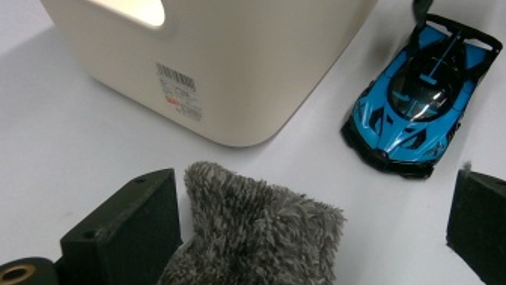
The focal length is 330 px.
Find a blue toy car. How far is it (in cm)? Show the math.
Location: (398, 128)
Edge pixels: (382, 74), (459, 117)
Span in pixels = sqrt((459 - 382)^2 + (117 - 74)^2) = 88 px
True span: about 6.2 cm
Depth = focal length * true span / span in pixels = 330 * 6.2 / 88 = 23.2 cm
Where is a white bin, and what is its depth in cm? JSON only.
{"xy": [222, 62], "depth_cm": 14.9}
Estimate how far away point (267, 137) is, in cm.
21.6
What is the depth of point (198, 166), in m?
0.160
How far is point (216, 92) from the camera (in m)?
0.168
